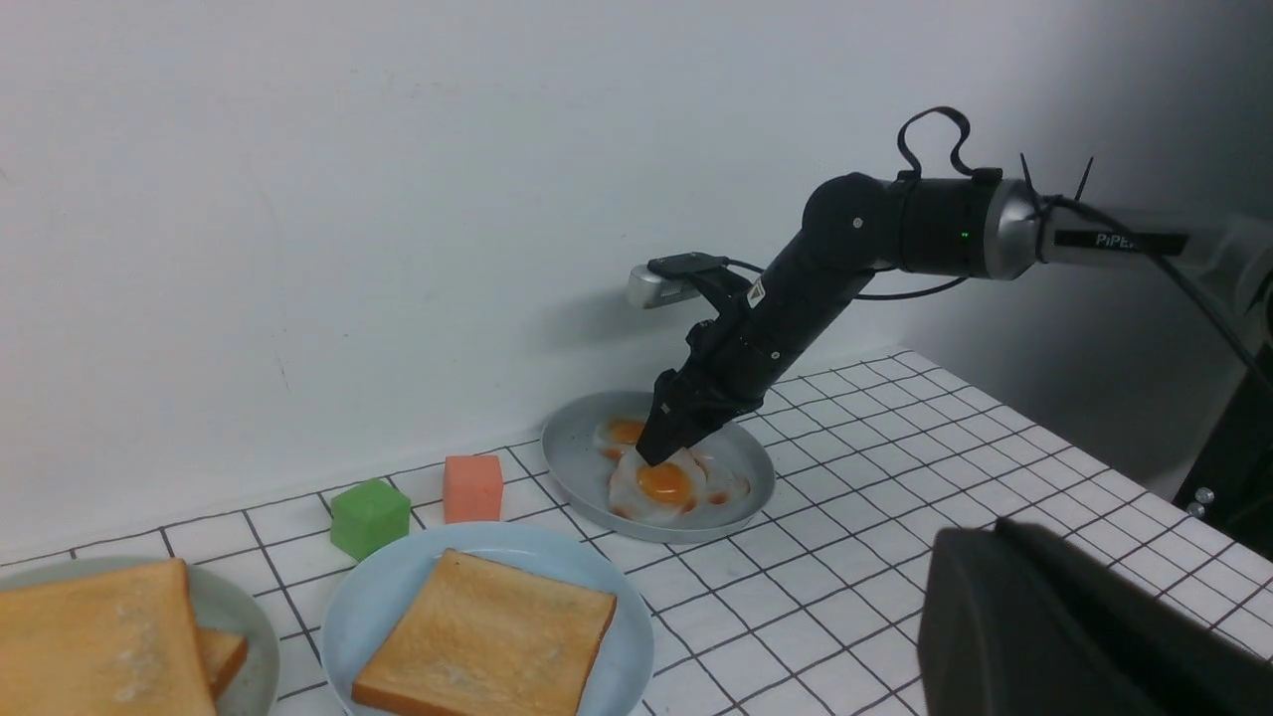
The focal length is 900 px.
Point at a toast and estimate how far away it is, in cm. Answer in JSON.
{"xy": [492, 644], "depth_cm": 47.5}
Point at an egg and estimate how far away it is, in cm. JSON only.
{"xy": [656, 490], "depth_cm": 67.2}
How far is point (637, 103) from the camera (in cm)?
63.1
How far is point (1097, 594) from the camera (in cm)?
9.5
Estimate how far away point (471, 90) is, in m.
0.554
